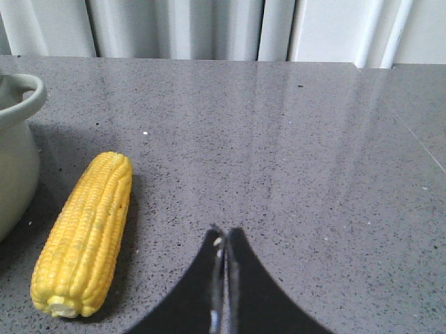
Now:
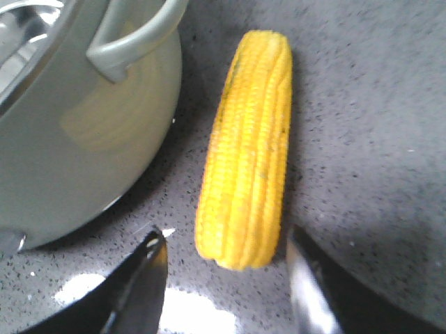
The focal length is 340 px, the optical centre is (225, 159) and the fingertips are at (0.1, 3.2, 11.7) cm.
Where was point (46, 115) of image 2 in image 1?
out of view
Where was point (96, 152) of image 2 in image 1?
out of view
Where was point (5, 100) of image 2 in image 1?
out of view
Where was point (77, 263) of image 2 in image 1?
out of view
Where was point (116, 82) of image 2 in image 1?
out of view
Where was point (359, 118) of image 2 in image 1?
[182, 210]
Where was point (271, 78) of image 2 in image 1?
[113, 174]
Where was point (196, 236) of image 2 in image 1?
[32, 280]
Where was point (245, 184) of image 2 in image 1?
[83, 232]
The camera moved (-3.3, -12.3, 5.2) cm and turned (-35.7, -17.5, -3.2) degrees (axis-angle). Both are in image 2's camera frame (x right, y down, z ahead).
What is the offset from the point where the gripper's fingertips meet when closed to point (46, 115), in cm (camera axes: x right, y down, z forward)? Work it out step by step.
Same point in image 1: out of view, so can't triangulate
Depth ≈ 14.3 cm
Right of the camera = (x − centre x) × depth ÷ focal length = (46 − 225) × 14.3 ÷ 340 = -7.5 cm
Down from the camera = (y − centre y) × depth ÷ focal length = (115 − 159) × 14.3 ÷ 340 = -1.9 cm
From the fingertips = (right, down, depth) − fingertips = (-7.5, -1.9, 14.3) − (0.1, 3.2, 11.7) = (-7.6, -5.1, 2.6) cm
If I closed now, would that point be between the fingertips? no
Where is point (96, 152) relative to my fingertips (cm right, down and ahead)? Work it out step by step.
Same point in image 1: out of view, so can't triangulate
Depth ≈ 18.0 cm
Right of the camera = (x − centre x) × depth ÷ focal length = (96 − 225) × 18.0 ÷ 340 = -6.8 cm
Down from the camera = (y − centre y) × depth ÷ focal length = (152 − 159) × 18.0 ÷ 340 = -0.4 cm
From the fingertips = (right, down, depth) − fingertips = (-6.8, -0.4, 18.0) − (0.1, 3.2, 11.7) = (-6.9, -3.6, 6.3) cm
If I closed now, would that point be between the fingertips? no
